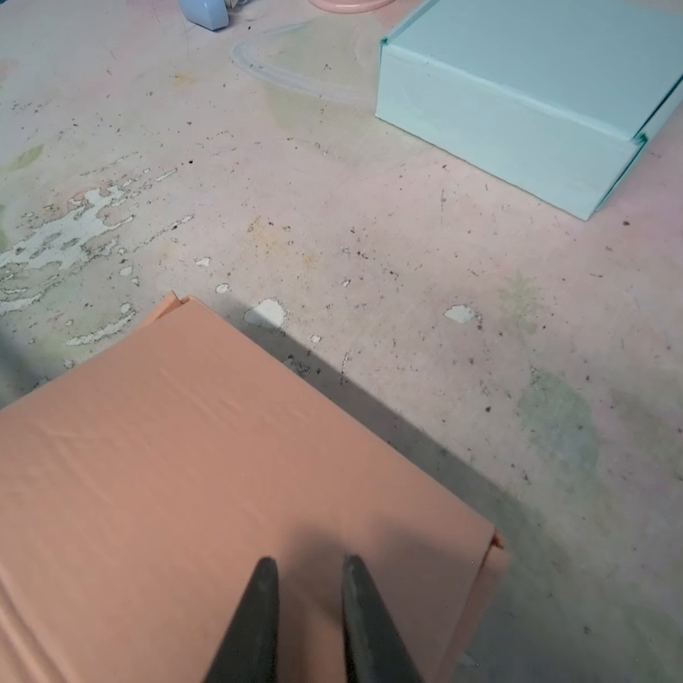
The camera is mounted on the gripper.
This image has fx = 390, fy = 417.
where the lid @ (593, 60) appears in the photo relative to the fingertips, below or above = Above.
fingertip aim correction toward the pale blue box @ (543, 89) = 4.9 in right and 4.5 in up.
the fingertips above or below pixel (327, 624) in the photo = Above.
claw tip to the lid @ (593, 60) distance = 10.7 in.
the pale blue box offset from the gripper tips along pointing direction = 6.8 in.
